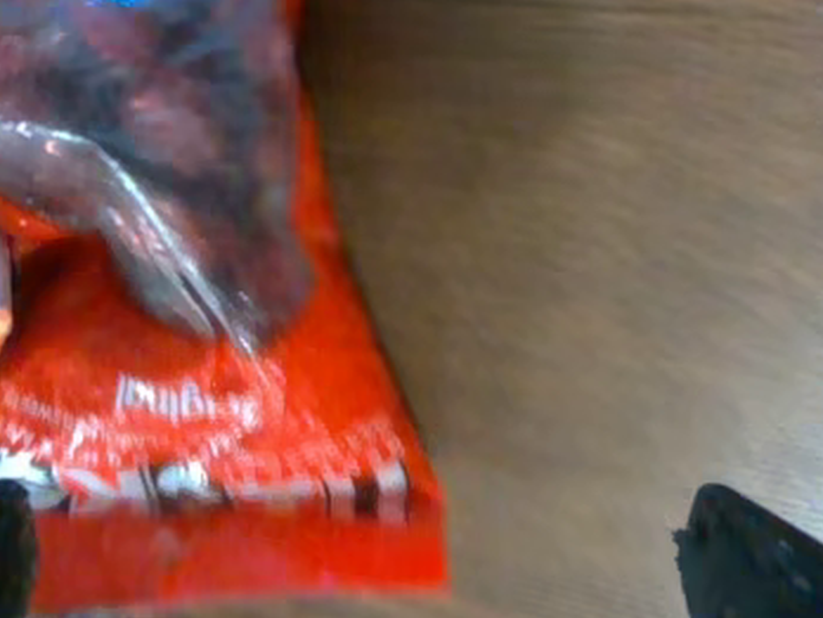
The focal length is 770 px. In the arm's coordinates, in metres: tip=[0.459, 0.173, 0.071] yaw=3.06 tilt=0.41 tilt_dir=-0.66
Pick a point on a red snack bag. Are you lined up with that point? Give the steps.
Red snack bag: pixel (55, 34)
Going straight down, the gripper lands at: (477, 338)
Error right in the picture ≈ -0.066 m
Error up in the picture ≈ 0.061 m
Picture right, in the arm's axes = (cos(yaw), sin(yaw)) = (cos(3.06), sin(3.06)) = (-0.997, 0.082)
Picture up, in the arm's axes = (-sin(yaw), cos(yaw)) = (-0.082, -0.997)
Move = error right · picture right + error up · picture up = -0.066 · (-0.997, 0.082) + 0.061 · (-0.082, -0.997) = (0.061, -0.066) m
New position = tip + move = (0.459, 0.173) + (0.061, -0.066) = (0.520, 0.107) m
Distance to move = √(0.061² + (-0.066)²) = 0.090 m
Lined up (within 0.02 m)? 0.090 ≥ 0.02, so no
